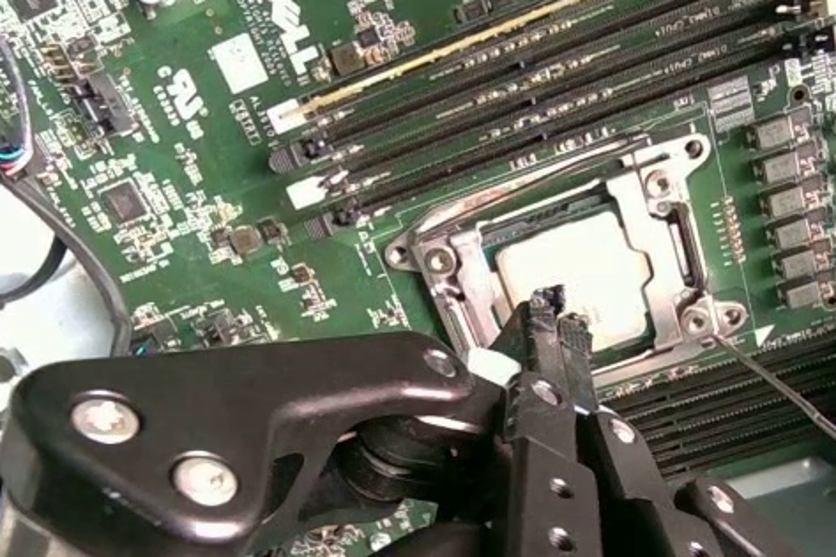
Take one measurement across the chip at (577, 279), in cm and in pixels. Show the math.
Actual size ≈ 4.3 cm
Edge pixels: (556, 226), (606, 351)
Apparent size = √((606 − 556)² + (351 − 226)²) = 135 px
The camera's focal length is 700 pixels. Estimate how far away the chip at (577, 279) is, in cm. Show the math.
Distance from the camera = focal length × actual size ÷ apparent size = 700 × 4.3 ÷ 135 = 22.3 cm
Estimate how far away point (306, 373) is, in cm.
9.6
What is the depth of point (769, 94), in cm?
19.8
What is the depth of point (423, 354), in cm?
11.5
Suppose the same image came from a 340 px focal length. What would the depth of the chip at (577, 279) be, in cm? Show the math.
Distance from the camera = focal length × actual size ÷ apparent size = 340 × 4.3 ÷ 135 = 10.8 cm
